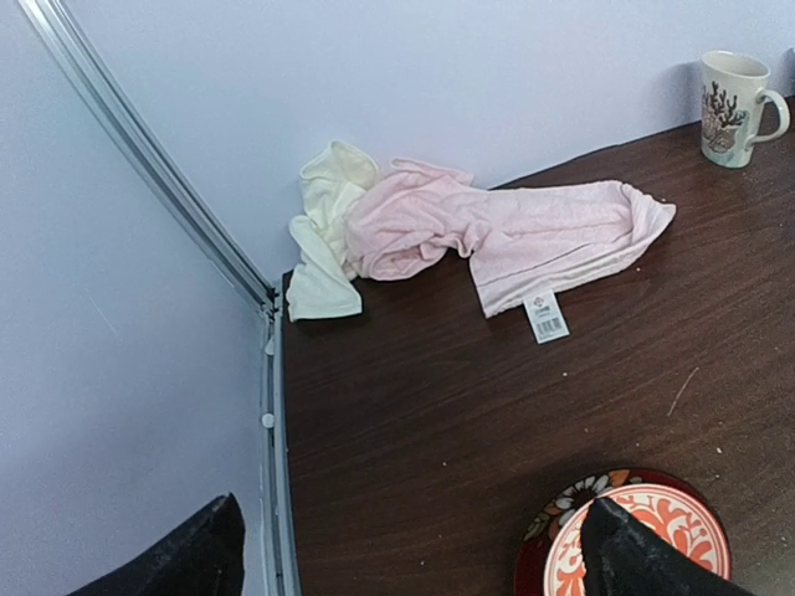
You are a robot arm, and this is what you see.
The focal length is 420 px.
Q: If the hand keeps moving straight where it points, how far until the fingertips are level with the pink towel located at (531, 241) (centimeters)? Just the number.
A: 35.4
Q: how far do the fingers have to go forward to get to the small label
Report lengths in centimeters. Just the number.
A: 29.0
Q: Where's the pink towel relative to the claw, left or right?
A: right
Q: left/right distance from the fingertips to the small label
Report lengths in centimeters.
A: 12.6 right
